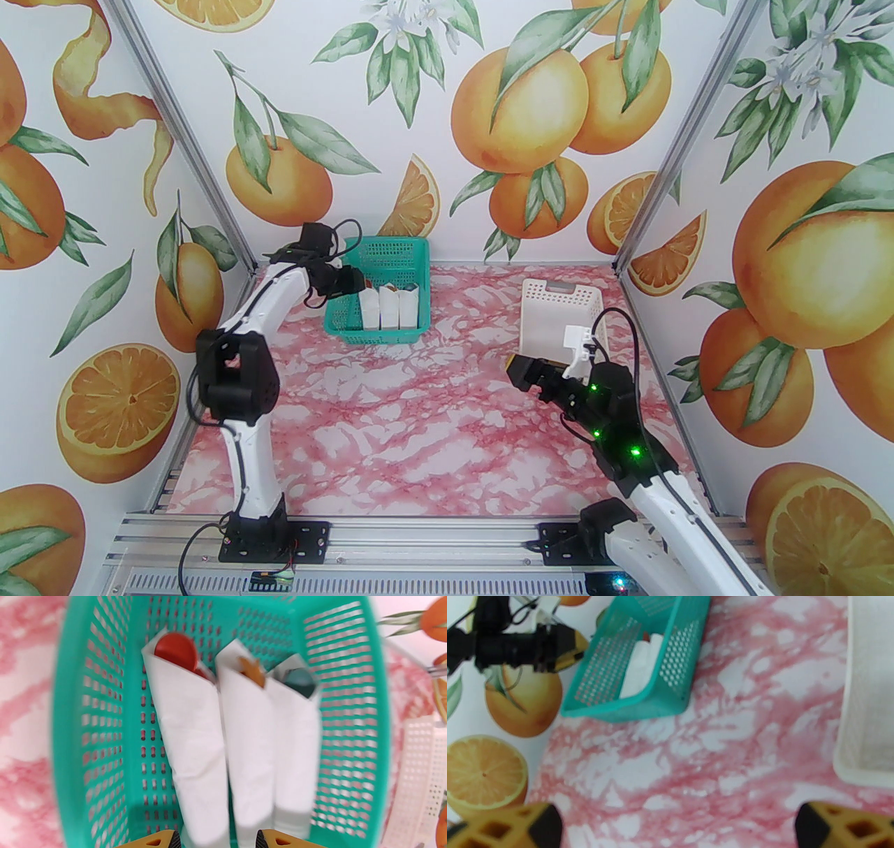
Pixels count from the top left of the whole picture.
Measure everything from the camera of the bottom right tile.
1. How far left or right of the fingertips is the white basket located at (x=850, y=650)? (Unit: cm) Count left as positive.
-15.3
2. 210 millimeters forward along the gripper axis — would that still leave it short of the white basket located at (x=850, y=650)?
No
